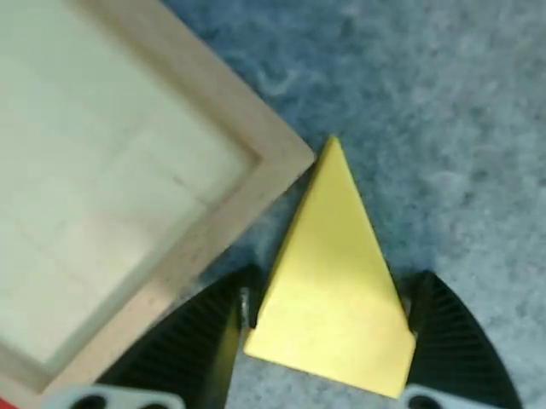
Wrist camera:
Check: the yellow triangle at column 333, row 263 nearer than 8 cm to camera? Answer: No
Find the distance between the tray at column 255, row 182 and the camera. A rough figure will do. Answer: 9 cm
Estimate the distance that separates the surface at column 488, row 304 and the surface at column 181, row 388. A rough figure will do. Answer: 9 cm
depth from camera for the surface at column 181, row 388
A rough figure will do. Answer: 8 cm
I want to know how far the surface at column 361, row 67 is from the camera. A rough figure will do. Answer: 9 cm
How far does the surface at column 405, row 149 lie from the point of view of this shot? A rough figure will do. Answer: 10 cm
